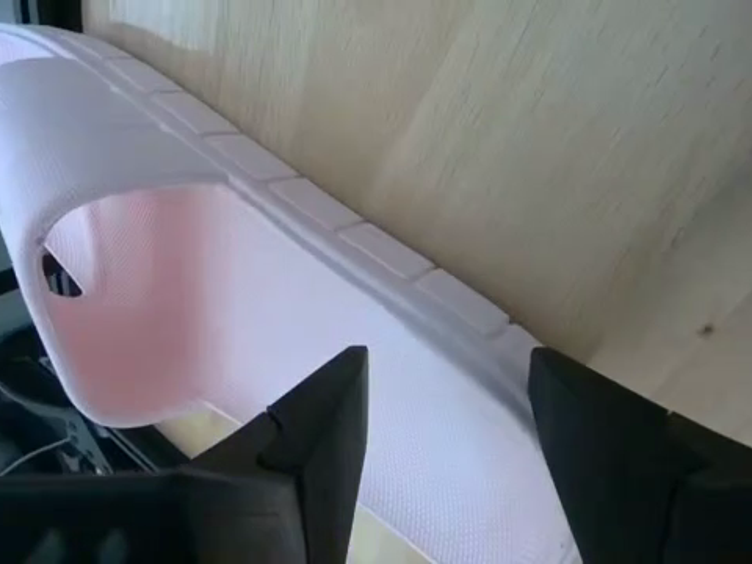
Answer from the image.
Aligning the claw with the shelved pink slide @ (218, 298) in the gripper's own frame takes 3.8in to the left and 1.1in down.
